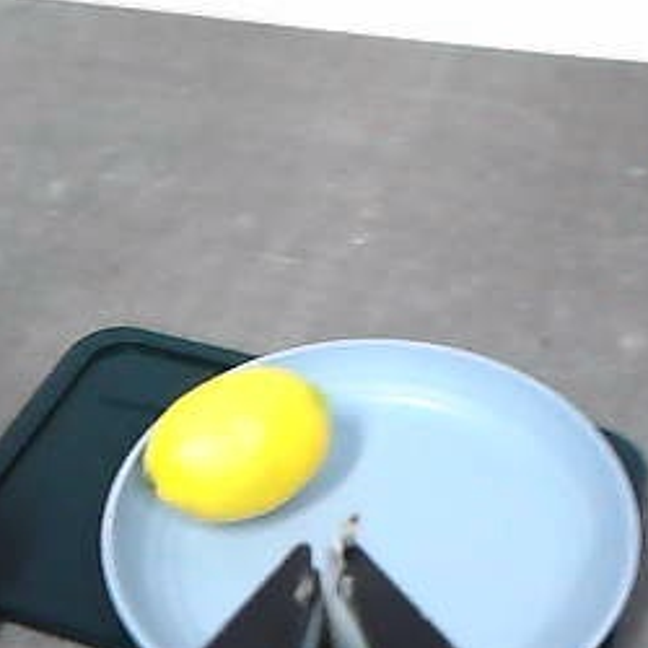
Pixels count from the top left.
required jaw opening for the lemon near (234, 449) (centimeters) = 7
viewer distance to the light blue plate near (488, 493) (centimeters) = 47
